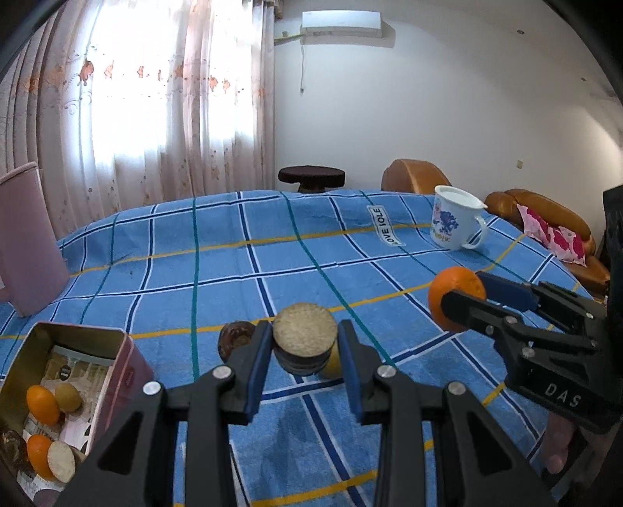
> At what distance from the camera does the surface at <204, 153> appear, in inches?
53.0in
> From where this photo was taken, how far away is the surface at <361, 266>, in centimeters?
31.1cm
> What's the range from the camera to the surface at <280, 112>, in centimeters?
213.3cm
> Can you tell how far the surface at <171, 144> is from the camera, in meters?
1.051m
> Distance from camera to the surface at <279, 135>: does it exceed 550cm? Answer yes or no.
no
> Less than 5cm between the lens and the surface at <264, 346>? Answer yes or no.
no
